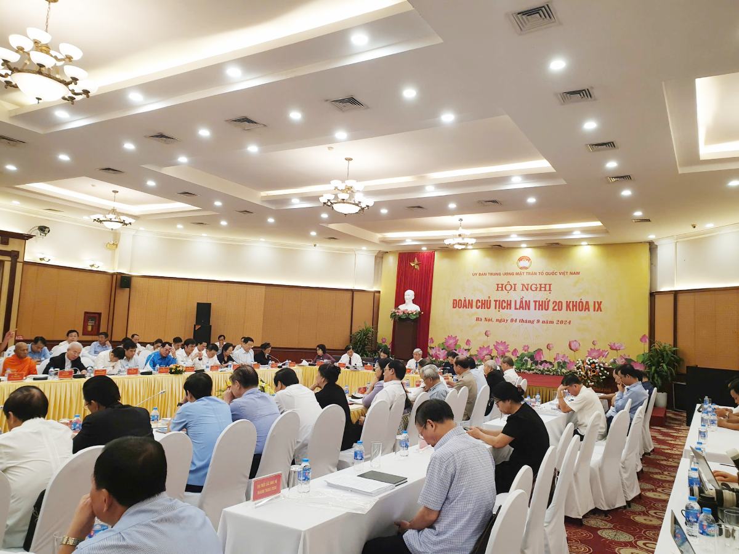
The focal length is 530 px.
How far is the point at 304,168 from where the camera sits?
8.90 meters

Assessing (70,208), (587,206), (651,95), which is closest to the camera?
(651,95)

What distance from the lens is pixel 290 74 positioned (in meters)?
5.00

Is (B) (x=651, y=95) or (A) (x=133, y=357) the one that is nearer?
(B) (x=651, y=95)

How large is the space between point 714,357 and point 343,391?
8929mm

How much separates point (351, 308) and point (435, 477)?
1336cm

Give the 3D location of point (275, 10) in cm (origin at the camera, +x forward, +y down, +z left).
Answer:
(469, -235, 83)

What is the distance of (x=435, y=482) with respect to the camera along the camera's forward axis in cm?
246

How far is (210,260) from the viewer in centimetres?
1477

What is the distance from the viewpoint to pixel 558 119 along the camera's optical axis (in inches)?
222

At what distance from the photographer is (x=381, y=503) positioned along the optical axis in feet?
8.88

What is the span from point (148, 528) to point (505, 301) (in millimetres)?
13157

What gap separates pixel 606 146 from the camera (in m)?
6.29

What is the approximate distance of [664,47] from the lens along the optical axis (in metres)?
4.16

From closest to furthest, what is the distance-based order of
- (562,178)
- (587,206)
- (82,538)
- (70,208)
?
1. (82,538)
2. (562,178)
3. (587,206)
4. (70,208)

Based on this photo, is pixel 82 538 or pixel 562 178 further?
pixel 562 178

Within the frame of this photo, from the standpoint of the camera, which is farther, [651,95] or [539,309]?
[539,309]

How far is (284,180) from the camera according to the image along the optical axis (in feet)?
31.4

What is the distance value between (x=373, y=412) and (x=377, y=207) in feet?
18.6

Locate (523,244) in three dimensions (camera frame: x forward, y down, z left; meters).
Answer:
(13.57, -0.84, -3.93)

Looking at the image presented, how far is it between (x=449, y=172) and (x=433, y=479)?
6.96 metres

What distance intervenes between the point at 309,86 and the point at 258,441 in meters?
3.31

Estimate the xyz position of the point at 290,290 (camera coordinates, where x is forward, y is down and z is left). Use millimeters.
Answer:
(15258, 380, 2269)
